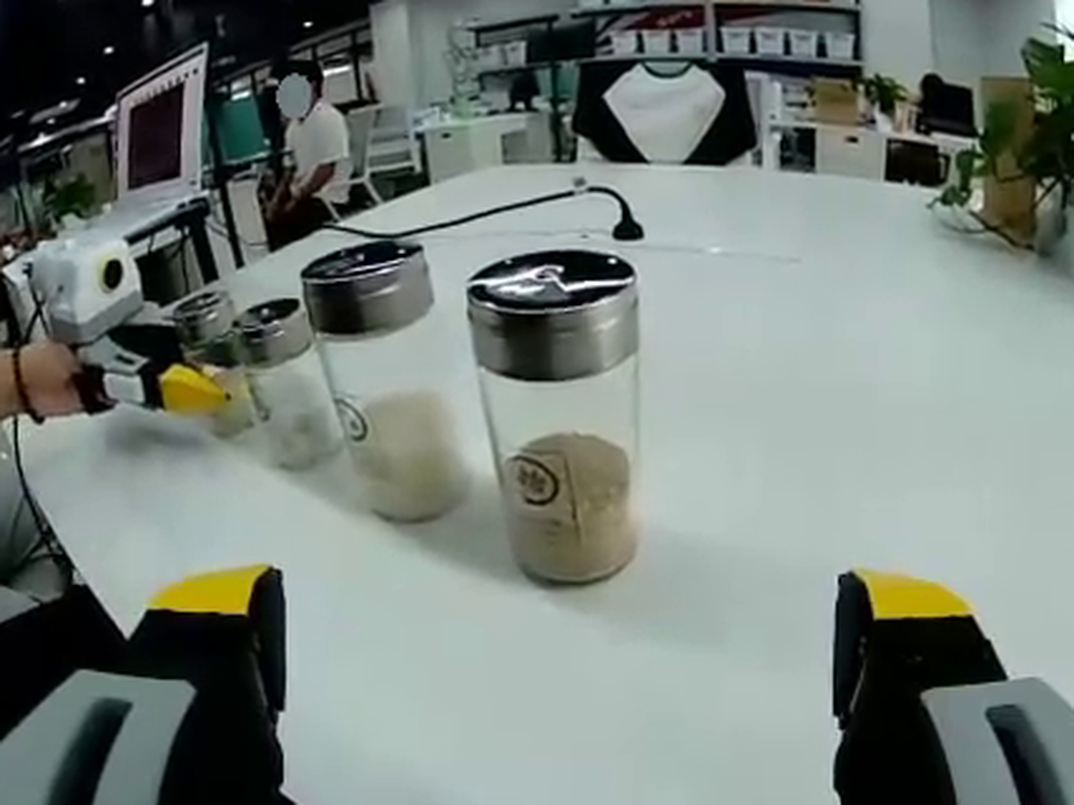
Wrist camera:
Grasp planning: width of the small bottle at (x=550, y=314)?
A: 5.0 centimetres B: 7.2 centimetres
=> A
What's the range from the camera to the small bottle at (x=550, y=314)?
A: 28.6 centimetres B: 14.7 centimetres
=> B
